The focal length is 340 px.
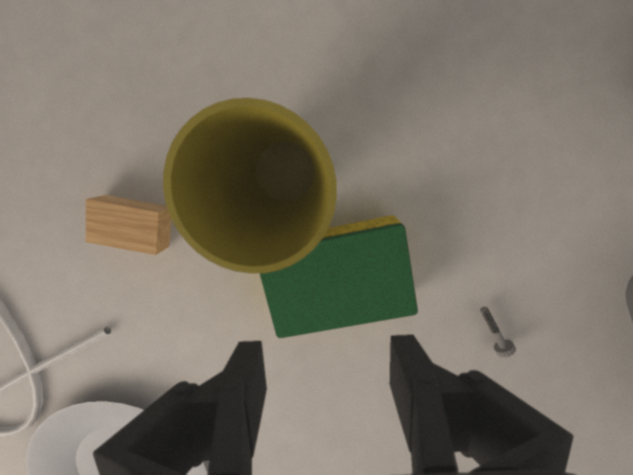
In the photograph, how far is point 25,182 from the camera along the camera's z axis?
244 mm

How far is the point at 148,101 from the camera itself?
0.746 ft

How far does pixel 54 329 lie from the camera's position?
0.274 m

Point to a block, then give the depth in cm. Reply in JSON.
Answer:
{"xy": [127, 224], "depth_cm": 22.8}

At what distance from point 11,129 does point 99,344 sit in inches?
6.66

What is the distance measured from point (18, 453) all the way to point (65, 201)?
24.4 centimetres

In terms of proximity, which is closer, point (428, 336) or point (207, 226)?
point (207, 226)

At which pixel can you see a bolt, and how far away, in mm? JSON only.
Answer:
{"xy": [501, 343], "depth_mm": 252}

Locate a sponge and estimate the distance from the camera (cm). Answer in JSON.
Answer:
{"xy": [345, 281], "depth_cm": 22.0}

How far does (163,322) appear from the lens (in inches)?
10.58

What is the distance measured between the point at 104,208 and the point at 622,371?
1.310 feet

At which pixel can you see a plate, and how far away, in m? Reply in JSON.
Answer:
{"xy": [78, 438], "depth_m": 0.293}

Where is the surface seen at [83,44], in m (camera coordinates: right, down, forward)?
(-0.150, -0.124, 0.220)

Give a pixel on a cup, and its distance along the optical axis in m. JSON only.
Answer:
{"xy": [250, 186], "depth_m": 0.217}

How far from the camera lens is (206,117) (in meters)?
0.122

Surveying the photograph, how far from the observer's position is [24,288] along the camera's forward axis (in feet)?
0.872

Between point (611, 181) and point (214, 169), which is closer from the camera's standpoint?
point (214, 169)

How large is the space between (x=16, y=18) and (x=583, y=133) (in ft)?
1.222

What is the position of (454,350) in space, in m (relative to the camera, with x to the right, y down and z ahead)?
(0.107, 0.088, 0.266)

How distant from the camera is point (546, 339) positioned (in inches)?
10.26

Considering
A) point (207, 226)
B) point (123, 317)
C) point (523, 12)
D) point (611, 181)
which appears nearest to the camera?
point (207, 226)

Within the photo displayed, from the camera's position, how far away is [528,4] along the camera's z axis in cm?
20.6
